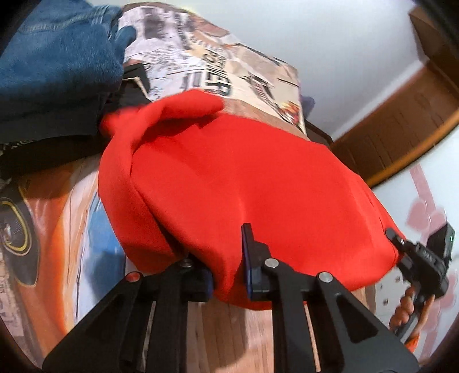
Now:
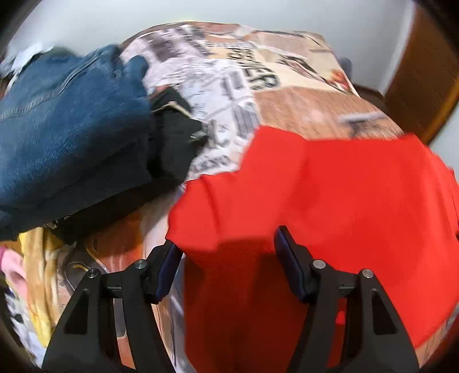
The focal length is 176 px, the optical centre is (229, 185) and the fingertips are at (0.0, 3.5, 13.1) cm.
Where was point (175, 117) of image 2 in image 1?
[134, 91]
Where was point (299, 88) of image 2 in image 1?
[246, 104]
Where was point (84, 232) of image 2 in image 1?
[21, 170]
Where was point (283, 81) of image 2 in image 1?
[235, 94]
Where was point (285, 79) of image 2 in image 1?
[238, 92]
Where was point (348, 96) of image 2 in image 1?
[291, 126]
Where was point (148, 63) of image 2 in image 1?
[135, 36]
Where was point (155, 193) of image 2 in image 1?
[91, 153]
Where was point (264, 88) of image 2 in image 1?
[215, 94]
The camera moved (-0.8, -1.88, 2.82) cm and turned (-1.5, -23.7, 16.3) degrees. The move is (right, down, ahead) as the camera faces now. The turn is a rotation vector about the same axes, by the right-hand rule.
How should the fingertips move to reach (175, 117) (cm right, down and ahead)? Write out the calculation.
In image 1: (134, 91)
Lens distortion: too large to triangulate
Estimated depth ≈ 22.1 cm
Right of the camera ≈ -7.4 cm
Down from the camera ≈ -9.4 cm
From the fingertips = (right, down, depth) − fingertips = (-7.4, -9.4, 22.1) − (0.0, 3.5, 13.1) = (-7.4, -12.9, 9.0) cm
Between the fingers? no
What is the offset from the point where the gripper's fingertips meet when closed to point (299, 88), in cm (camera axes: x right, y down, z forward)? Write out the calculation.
In image 1: (246, 104)
Lens distortion: too large to triangulate
Estimated depth ≈ 19.9 cm
Right of the camera ≈ 9.5 cm
Down from the camera ≈ -13.1 cm
From the fingertips = (right, down, depth) − fingertips = (9.5, -13.1, 19.9) − (0.0, 3.5, 13.1) = (9.5, -16.6, 6.8) cm
Between the fingers? no
